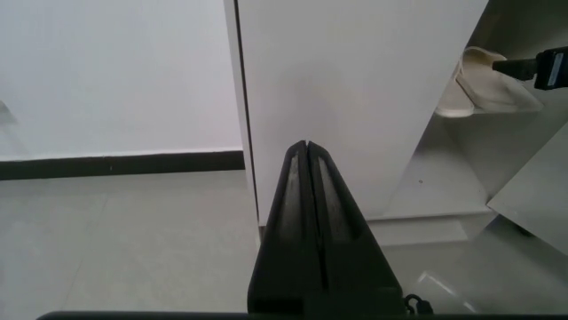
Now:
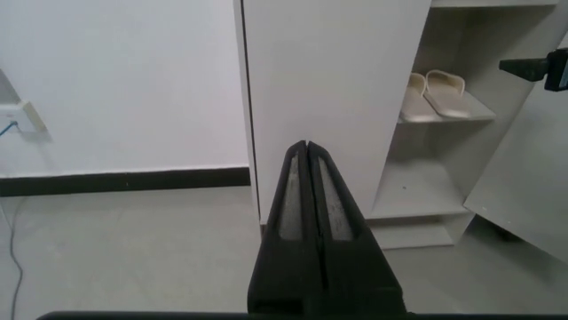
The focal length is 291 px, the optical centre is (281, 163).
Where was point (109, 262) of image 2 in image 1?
[93, 258]
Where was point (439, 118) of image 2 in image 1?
[477, 111]
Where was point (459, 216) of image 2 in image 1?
[480, 215]
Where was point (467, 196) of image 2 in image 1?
[493, 196]
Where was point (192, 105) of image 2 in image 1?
[178, 82]
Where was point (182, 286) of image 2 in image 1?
[173, 287]
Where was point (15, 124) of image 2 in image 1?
out of view
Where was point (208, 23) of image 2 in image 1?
out of view
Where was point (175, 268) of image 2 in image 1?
[165, 265]
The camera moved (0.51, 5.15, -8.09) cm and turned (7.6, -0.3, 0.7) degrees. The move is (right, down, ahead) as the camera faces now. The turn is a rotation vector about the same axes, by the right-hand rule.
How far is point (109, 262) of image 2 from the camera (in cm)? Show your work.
Match in image 1: (93, 258)
Lens distortion: small
Corrected for the turn = (93, 258) rotated by (-7.6, 0.3, -0.7) degrees = (86, 305)
Shift in y = 305 - 262 = 43 px
Pixels from centre = 305 - 163 = 142 px
Depth = (focal length * move down - pixels from centre * move ahead) / shift = (291 * 5.15 - 142 * (-8.09)) / 43 = (1498.65 - (-1148.78)) / 43 = 2647.43 / 43 = 61.6 cm
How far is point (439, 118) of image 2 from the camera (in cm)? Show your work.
Match in image 1: (477, 111)
Lens distortion: small
Corrected for the turn = (477, 111) rotated by (-7.6, 0.3, -0.7) degrees = (476, 148)
Shift in x = 476 - 439 = 37 px
Pixels from centre = 476 - 281 = 195 px
Depth = (focal length * move right - pixels from centre * move ahead) / shift = (291 * 0.51 - 195 * (-8.09)) / 37 = (148.41 - (-1577.55)) / 37 = 1725.96 / 37 = 46.6 cm
